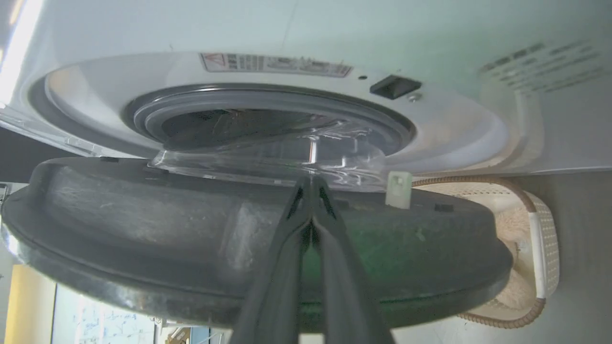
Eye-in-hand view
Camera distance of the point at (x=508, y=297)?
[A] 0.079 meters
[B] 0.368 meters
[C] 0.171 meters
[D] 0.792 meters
B
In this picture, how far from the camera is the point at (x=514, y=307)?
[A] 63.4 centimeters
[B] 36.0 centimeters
B
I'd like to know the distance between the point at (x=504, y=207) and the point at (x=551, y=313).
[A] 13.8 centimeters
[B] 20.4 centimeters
B
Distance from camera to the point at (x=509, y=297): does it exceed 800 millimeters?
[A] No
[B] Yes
A
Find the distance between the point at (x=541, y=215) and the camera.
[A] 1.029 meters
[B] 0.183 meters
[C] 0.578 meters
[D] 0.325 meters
D
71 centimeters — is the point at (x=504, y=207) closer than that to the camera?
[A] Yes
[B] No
A
